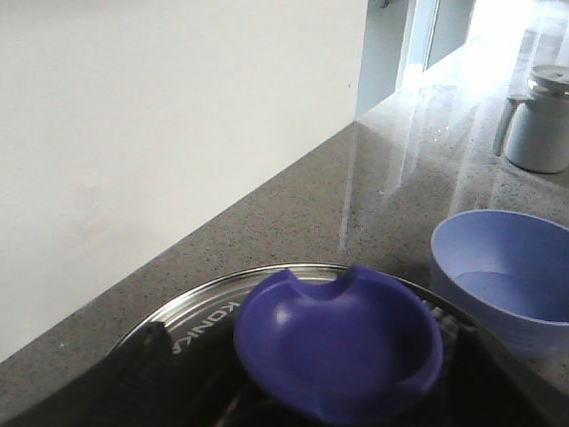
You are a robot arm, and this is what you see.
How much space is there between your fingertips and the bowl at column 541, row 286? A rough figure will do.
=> 40 cm
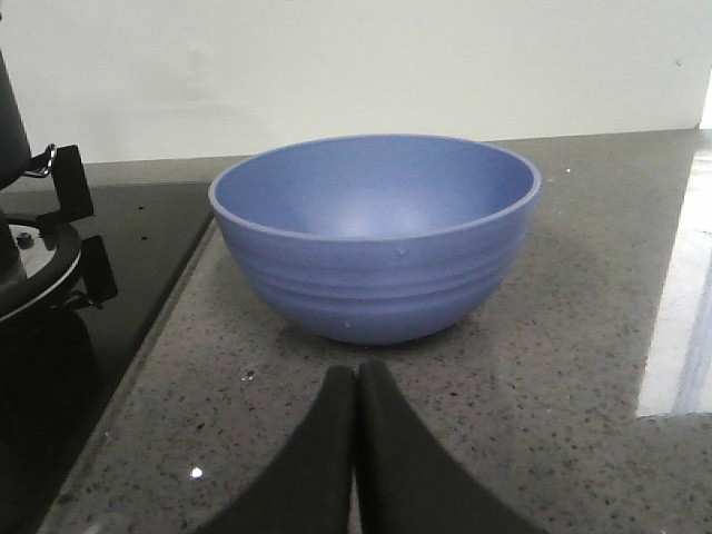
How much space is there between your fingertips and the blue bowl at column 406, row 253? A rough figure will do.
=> 8 cm
